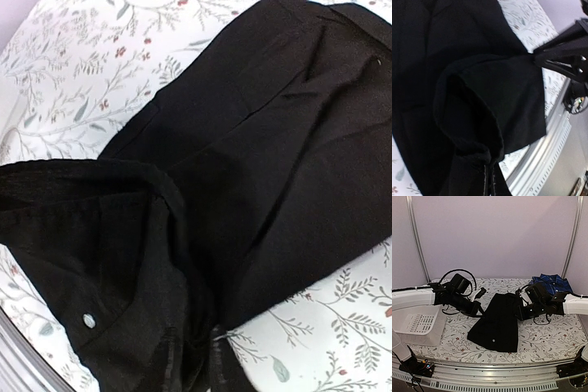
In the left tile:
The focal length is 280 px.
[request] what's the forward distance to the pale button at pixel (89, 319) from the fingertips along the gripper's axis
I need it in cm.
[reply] 10.4cm.
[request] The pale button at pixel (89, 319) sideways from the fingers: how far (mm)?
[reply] 99mm to the left.
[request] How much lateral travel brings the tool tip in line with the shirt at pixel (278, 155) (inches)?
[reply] 2.7in to the right.
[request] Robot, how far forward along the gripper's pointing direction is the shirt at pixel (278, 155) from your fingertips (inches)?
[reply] 5.5in.
